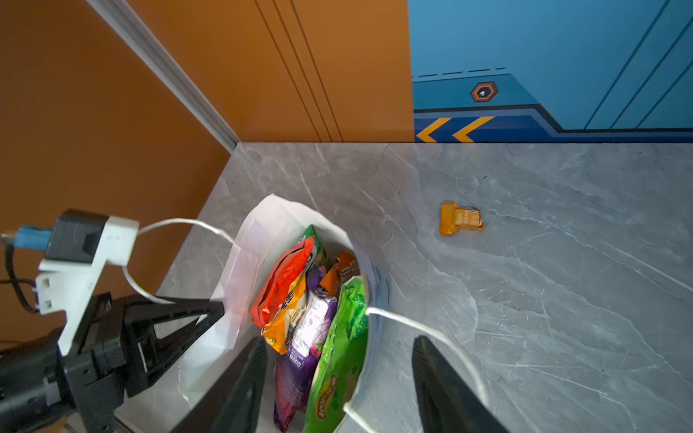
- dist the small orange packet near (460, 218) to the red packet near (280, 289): 36.6 centimetres
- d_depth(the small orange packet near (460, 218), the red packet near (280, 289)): 20.4 centimetres
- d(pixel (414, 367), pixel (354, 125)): 61.3 centimetres
